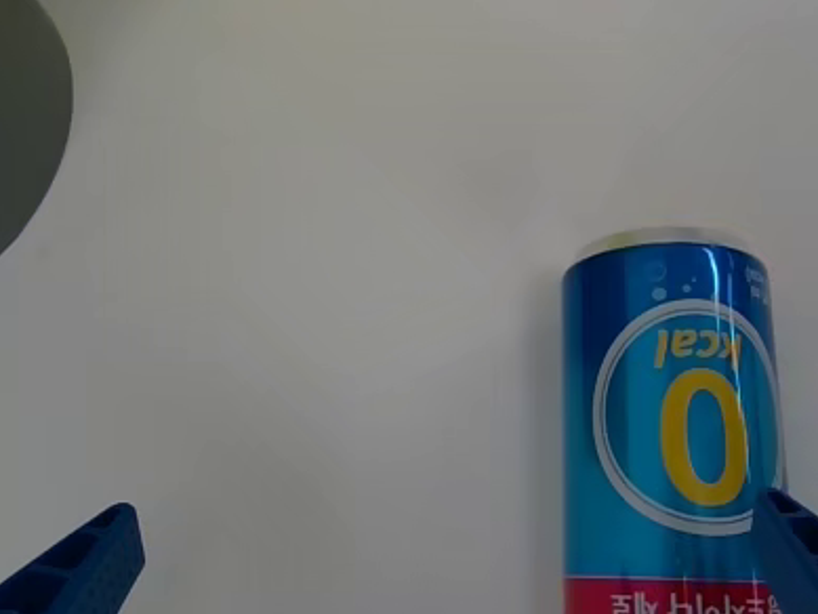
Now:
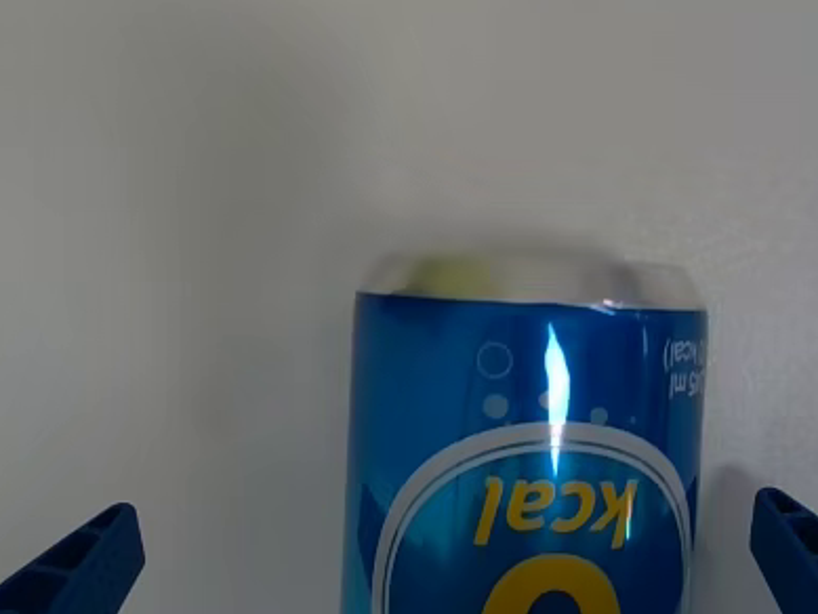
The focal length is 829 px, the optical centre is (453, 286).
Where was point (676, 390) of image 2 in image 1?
[754, 295]
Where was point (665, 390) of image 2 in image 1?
[748, 292]
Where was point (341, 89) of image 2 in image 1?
[527, 201]
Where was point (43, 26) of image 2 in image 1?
[344, 177]
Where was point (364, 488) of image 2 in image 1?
[583, 362]
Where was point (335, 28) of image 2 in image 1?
[522, 169]
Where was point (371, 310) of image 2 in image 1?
[579, 269]
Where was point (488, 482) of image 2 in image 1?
[659, 333]
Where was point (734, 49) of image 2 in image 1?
[761, 165]
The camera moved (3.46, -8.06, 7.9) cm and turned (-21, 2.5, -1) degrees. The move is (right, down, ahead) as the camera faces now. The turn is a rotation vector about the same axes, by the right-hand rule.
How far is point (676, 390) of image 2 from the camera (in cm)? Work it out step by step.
Same point in image 1: (754, 295)
Lens distortion: small
Corrected for the turn = (754, 295) rotated by (21, -2.5, 1) degrees = (734, -14)
Parallax in y = -14 - 390 = -404 px
Pixels from centre = -14 - 286 = -300 px
Depth = (focal length * move down - pixels from centre * move ahead) / parallax = (829 * (-8.06) - (-300) * 7.9) / (-404) = (-6681.74 - (-2370)) / (-404) = -4311.74 / (-404) = 10.7 cm
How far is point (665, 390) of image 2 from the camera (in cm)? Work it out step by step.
Same point in image 1: (748, 292)
Lens distortion: small
Corrected for the turn = (748, 292) rotated by (21, -2.5, 1) degrees = (728, -18)
Parallax in y = -18 - 390 = -408 px
Pixels from centre = -18 - 286 = -304 px
Depth = (focal length * move down - pixels from centre * move ahead) / parallax = (829 * (-8.06) - (-304) * 7.9) / (-408) = (-6681.74 - (-2401.6)) / (-408) = -4280.14 / (-408) = 10.5 cm
